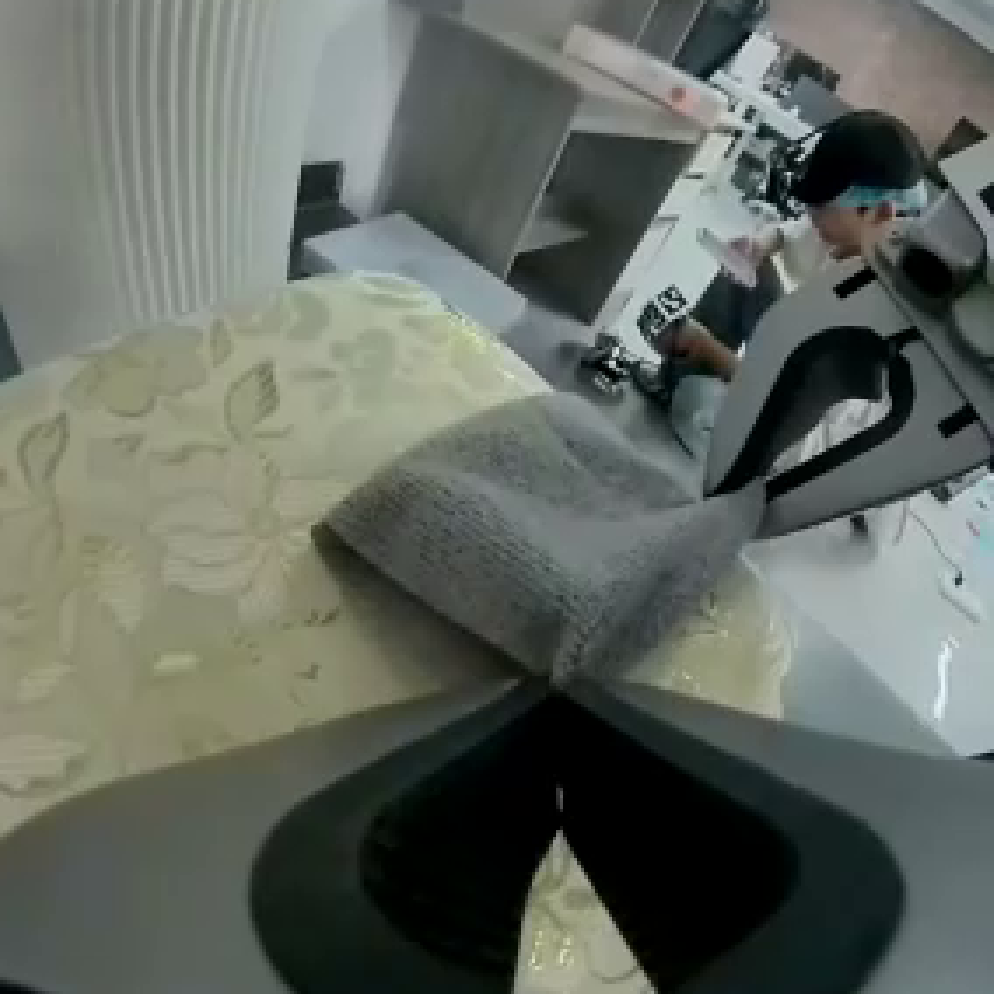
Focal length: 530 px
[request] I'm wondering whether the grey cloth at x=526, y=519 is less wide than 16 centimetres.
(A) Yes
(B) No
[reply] A
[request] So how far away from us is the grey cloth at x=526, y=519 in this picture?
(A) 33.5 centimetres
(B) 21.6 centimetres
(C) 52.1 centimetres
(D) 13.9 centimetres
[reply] D
